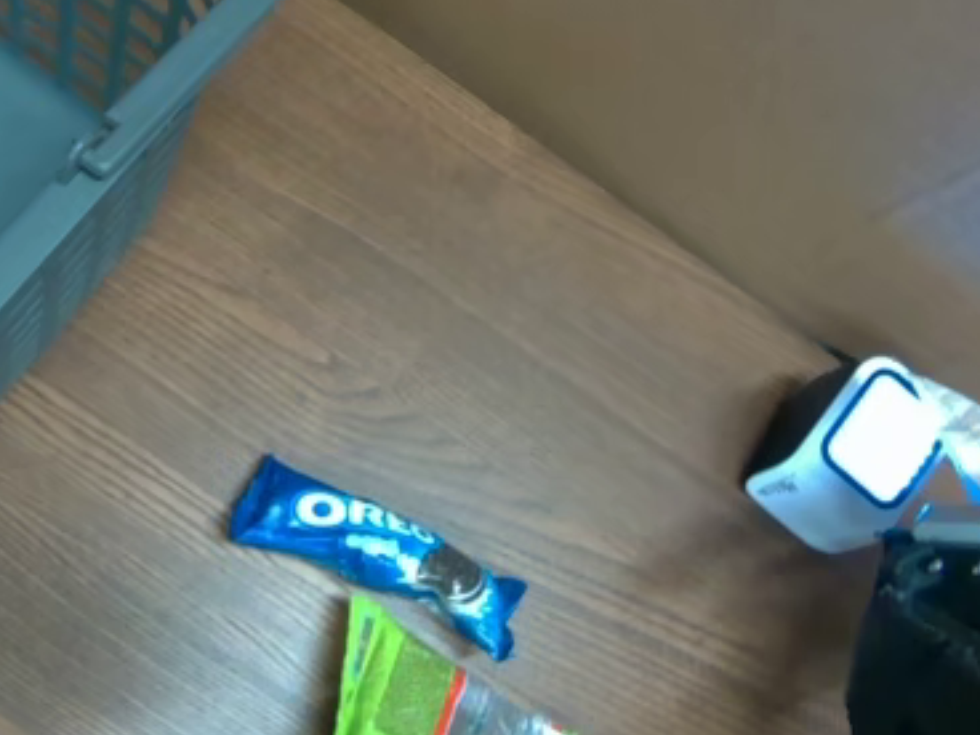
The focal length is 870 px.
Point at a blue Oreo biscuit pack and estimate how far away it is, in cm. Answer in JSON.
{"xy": [302, 517], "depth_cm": 51.6}
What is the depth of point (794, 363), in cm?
70.6
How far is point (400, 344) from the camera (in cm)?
60.6
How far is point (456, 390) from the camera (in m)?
0.609
